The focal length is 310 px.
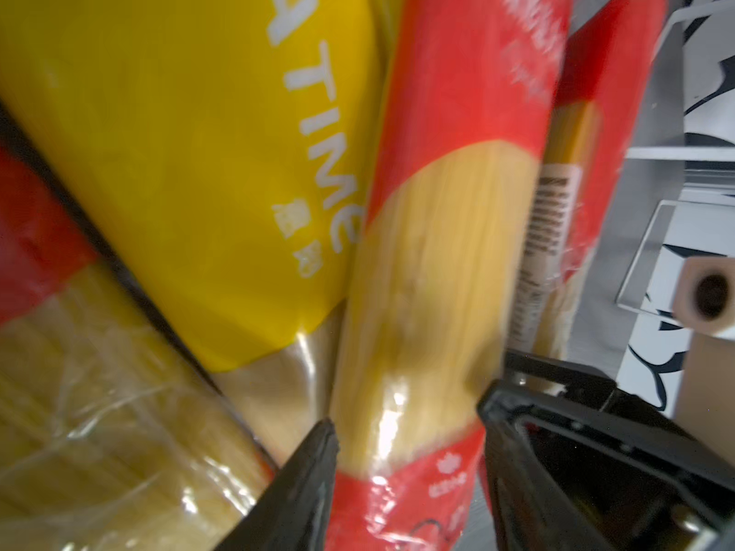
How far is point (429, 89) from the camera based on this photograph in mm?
83

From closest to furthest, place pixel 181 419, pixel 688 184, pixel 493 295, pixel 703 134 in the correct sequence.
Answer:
pixel 181 419 → pixel 493 295 → pixel 703 134 → pixel 688 184

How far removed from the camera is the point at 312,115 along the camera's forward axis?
84 mm

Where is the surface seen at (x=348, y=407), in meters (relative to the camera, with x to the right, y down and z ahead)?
(-0.005, 0.040, 0.105)

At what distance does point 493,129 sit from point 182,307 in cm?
9.9

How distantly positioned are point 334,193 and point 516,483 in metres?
0.084

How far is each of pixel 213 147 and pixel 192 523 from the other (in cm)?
9.5

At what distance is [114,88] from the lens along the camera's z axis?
67 mm

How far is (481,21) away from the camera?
0.080m

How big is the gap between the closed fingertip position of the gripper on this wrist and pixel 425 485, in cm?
3.2

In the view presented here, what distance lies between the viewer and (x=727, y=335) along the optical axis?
0.106 m

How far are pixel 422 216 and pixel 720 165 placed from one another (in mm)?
858

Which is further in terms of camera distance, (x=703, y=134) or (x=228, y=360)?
(x=703, y=134)

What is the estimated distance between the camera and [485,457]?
9.1 cm

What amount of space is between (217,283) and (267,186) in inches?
1.06

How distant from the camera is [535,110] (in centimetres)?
9.9

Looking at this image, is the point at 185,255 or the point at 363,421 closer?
the point at 185,255

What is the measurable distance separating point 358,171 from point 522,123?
0.057 metres

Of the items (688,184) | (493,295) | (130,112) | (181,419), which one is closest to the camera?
(130,112)

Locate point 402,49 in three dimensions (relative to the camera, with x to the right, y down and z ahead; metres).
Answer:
(0.010, -0.061, 0.086)

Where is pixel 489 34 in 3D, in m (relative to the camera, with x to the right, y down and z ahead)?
(0.035, -0.064, 0.082)

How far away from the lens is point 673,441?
0.095 meters

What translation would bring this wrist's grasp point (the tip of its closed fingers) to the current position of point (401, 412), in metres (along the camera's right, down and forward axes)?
(0.000, -0.005, 0.009)

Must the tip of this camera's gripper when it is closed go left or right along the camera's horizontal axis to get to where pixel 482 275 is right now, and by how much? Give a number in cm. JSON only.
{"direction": "right", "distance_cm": 2.9}

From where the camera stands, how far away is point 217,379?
9.8 cm

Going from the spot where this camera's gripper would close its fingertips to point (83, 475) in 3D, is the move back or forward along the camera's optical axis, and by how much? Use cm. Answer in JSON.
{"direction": "back", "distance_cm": 1.7}

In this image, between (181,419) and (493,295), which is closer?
(181,419)
